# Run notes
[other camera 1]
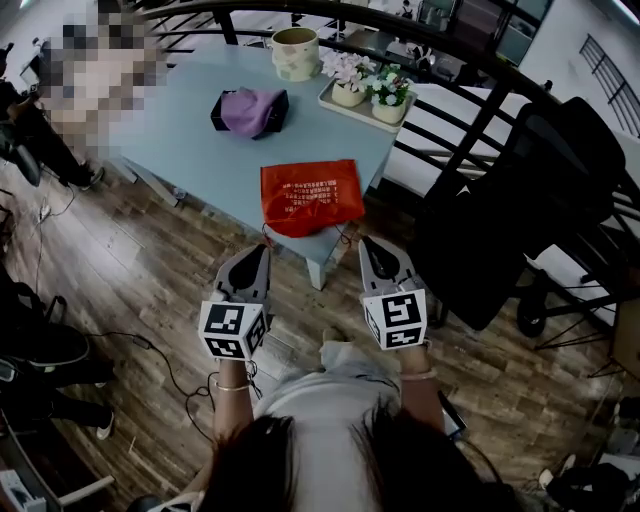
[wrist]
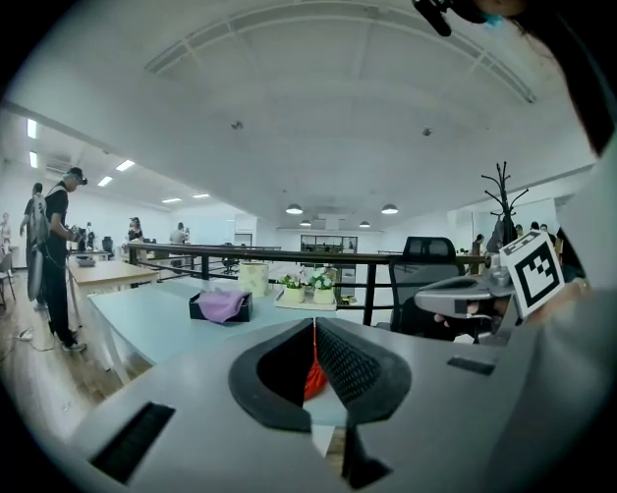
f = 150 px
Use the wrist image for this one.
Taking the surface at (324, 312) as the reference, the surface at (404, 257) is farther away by 0.23 m.
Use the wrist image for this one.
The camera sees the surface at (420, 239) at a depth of 0.87 m.
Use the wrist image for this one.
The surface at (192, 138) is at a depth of 1.79 m.
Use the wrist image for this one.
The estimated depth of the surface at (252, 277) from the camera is 0.80 m.
